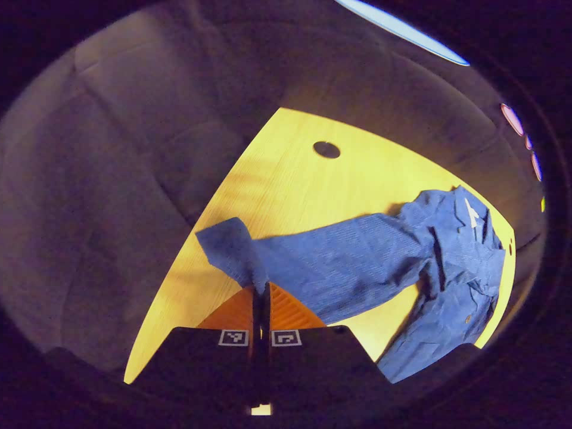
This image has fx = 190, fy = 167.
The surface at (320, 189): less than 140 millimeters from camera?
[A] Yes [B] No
[B]
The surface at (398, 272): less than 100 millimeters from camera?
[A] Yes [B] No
[B]
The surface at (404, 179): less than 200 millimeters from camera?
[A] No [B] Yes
[A]
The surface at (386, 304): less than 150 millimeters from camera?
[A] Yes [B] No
[B]
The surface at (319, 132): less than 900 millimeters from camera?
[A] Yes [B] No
[A]
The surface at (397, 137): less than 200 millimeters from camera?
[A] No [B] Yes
[A]
